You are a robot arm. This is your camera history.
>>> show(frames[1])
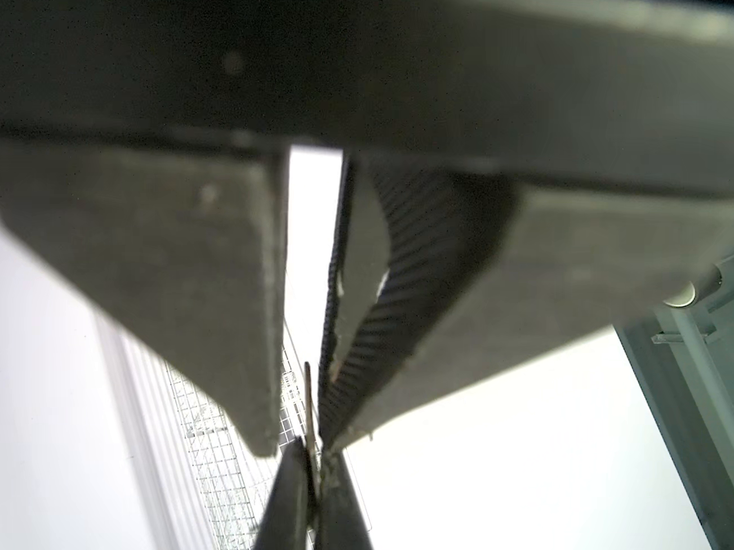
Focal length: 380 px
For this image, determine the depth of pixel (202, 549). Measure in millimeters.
490
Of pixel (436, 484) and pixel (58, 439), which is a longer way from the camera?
pixel (436, 484)
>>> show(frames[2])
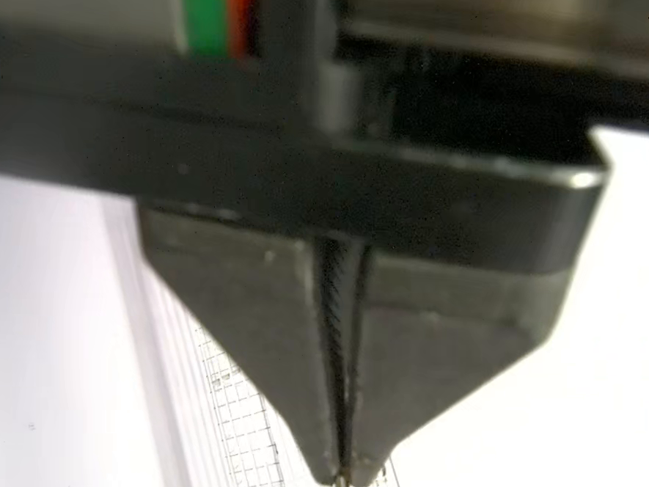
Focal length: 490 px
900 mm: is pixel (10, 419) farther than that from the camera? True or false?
false
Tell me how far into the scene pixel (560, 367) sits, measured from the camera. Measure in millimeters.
534
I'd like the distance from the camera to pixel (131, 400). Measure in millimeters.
548
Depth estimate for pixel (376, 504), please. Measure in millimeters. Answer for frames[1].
545
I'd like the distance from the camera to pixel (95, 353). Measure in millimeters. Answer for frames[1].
464
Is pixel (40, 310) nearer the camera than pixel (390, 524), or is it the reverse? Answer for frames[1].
pixel (40, 310)
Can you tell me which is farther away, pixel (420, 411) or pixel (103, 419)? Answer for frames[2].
pixel (103, 419)
